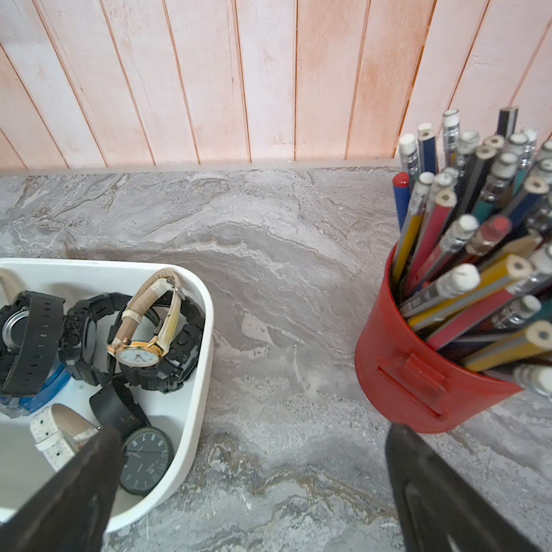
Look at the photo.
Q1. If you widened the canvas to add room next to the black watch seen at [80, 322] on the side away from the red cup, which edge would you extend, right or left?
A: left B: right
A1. A

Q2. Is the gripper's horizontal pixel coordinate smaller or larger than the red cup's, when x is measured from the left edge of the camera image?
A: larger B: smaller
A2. B

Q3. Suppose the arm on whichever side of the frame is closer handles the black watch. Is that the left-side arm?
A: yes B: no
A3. A

